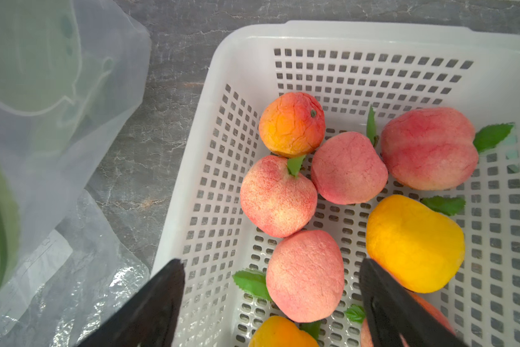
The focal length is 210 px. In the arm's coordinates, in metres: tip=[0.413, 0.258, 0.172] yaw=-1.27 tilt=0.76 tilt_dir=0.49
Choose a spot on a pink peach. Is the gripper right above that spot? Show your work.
Pink peach: pixel (304, 276)
Going straight down, the gripper lands at: (289, 247)
Offset right in the image ≈ 0.012 m
Offset up in the image ≈ -0.019 m
Image right, in the arm's axes = (cos(yaw), sin(yaw)) = (cos(-1.27), sin(-1.27)) = (0.296, -0.955)
Image up, in the arm's axes = (-sin(yaw), cos(yaw)) = (0.955, 0.296)
Move = offset right * image right + offset up * image up = 0.012 * (0.296, -0.955) + (-0.019) * (0.955, 0.296) = (-0.015, -0.017) m
Target = tip + move = (0.413, 0.258) + (-0.015, -0.017) = (0.398, 0.241) m
Distance to move = sqrt((-0.015)^2 + (-0.017)^2) = 0.023 m
Lined up (within 0.02 m)? 0.023 >= 0.02, so no
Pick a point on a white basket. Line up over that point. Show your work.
White basket: pixel (326, 34)
Going straight down, the gripper lands at: (289, 247)
Offset right in the image ≈ 0.038 m
Offset up in the image ≈ 0.162 m
Image right, in the arm's axes = (cos(yaw), sin(yaw)) = (cos(-1.27), sin(-1.27)) = (0.296, -0.955)
Image up, in the arm's axes = (-sin(yaw), cos(yaw)) = (0.955, 0.296)
Move = offset right * image right + offset up * image up = 0.038 * (0.296, -0.955) + 0.162 * (0.955, 0.296) = (0.166, 0.012) m
Target = tip + move = (0.413, 0.258) + (0.166, 0.012) = (0.579, 0.270) m
Distance to move = sqrt(0.166^2 + 0.012^2) = 0.166 m
Already lined up (within 0.02 m)? 0.166 >= 0.02, so no
